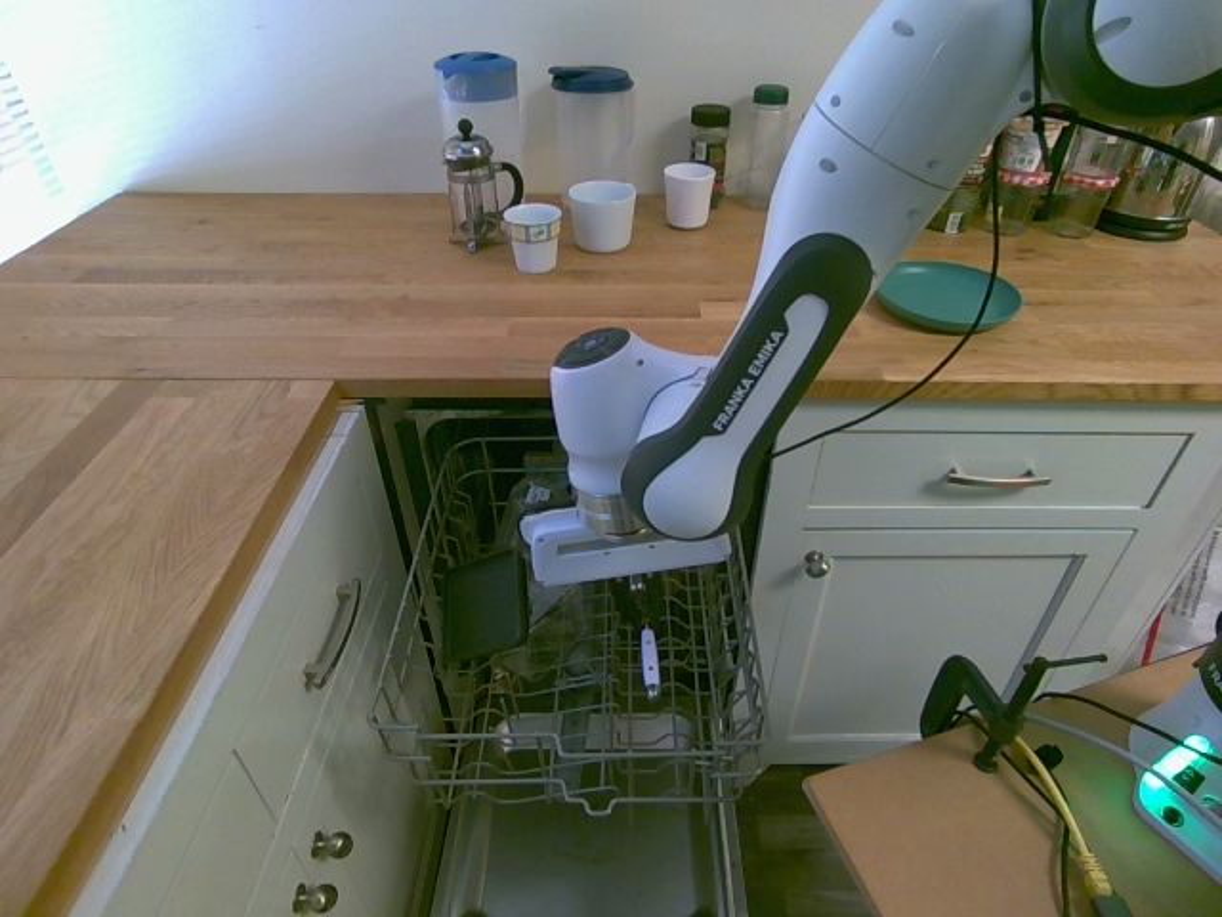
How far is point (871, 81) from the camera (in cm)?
45.7
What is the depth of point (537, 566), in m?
0.759
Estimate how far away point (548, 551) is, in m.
0.749
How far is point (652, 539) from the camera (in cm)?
74.7
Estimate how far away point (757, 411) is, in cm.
52.9
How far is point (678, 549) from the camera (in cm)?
75.1
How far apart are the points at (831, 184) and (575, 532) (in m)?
0.392
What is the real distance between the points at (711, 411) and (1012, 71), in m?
0.268
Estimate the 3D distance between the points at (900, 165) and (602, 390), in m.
0.271
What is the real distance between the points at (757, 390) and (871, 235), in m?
0.122
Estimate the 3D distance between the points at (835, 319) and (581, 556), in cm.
36.4
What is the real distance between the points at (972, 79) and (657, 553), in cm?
47.2
